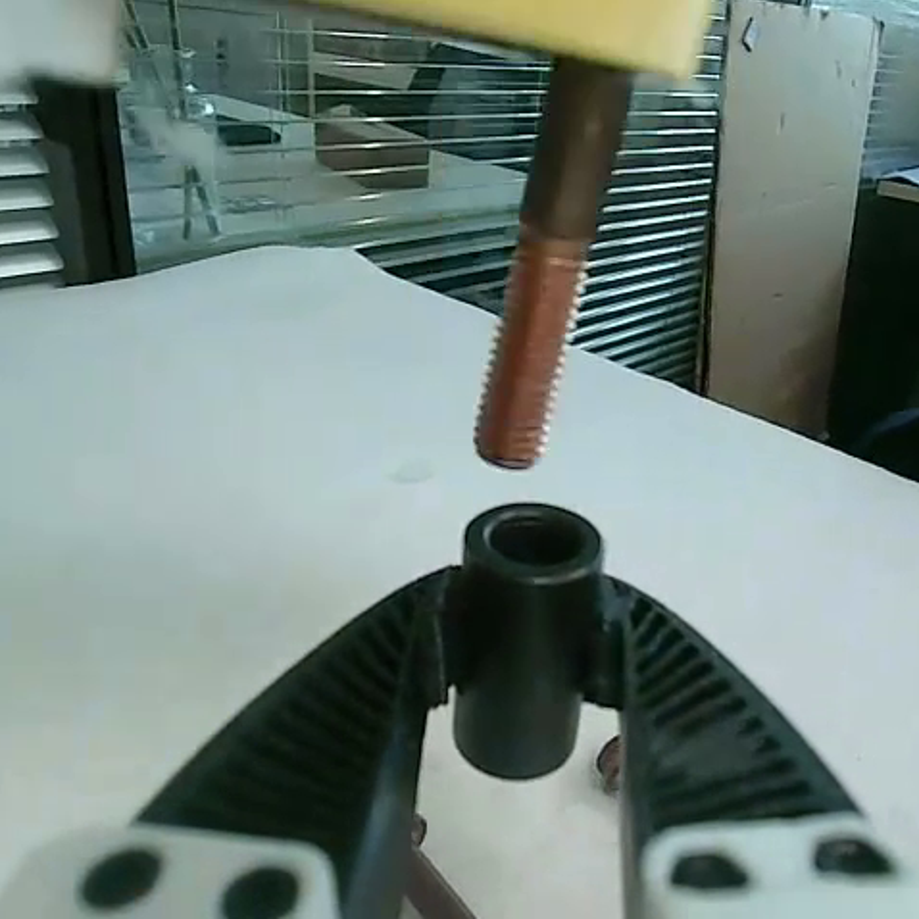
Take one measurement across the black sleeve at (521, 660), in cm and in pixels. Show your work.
Actual size ≈ 4.1 cm
Endpoints: (518, 780), (527, 505)
Size in pixels = √((527 − 518)² + (780 − 505)²) = 275 px
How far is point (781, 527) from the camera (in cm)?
40.5
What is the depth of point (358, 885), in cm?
7.6
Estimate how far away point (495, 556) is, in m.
0.12
